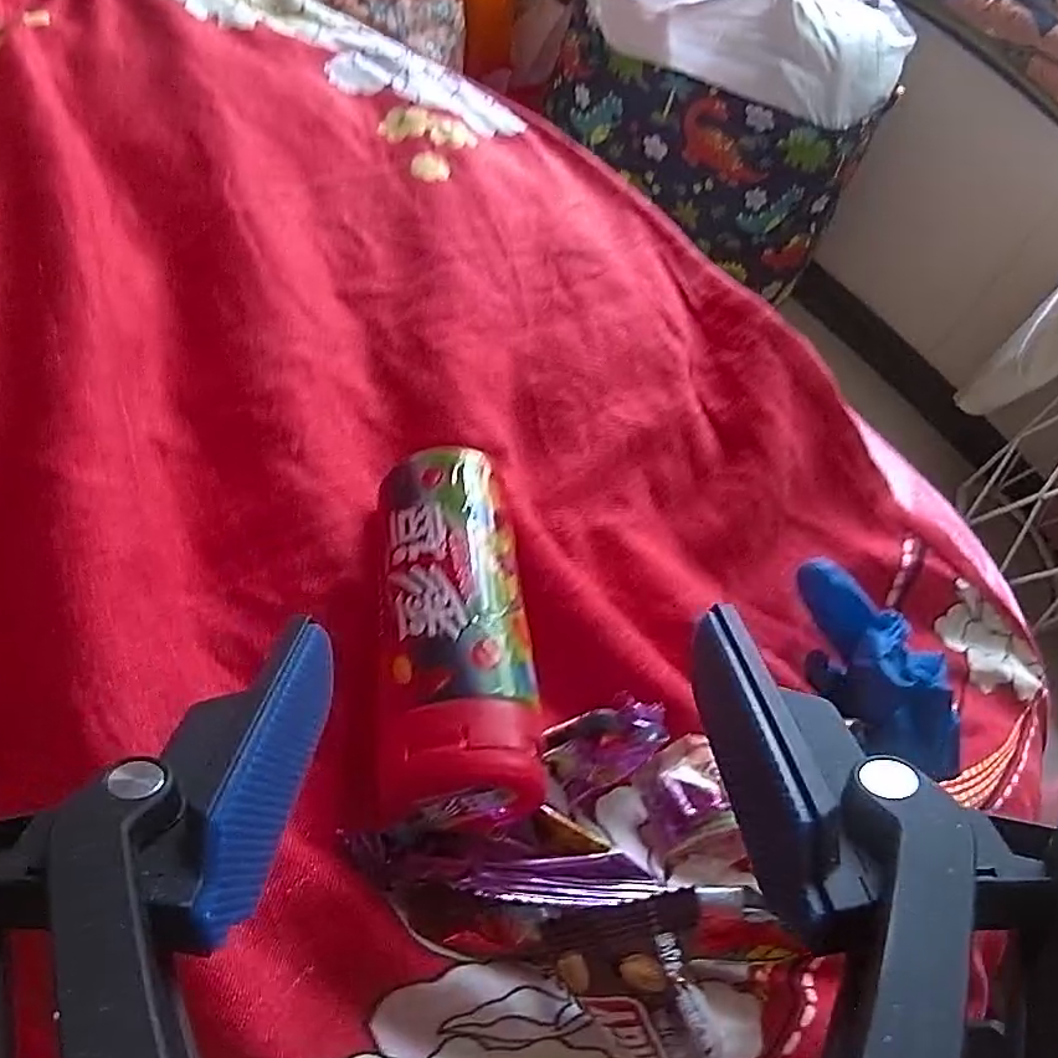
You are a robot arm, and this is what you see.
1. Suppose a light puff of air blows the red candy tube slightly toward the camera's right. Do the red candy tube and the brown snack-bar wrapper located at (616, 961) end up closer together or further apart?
closer together
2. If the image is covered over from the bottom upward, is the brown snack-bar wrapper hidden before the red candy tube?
yes
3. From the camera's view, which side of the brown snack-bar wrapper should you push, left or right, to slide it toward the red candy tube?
right
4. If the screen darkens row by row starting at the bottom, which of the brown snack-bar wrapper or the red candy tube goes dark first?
the brown snack-bar wrapper
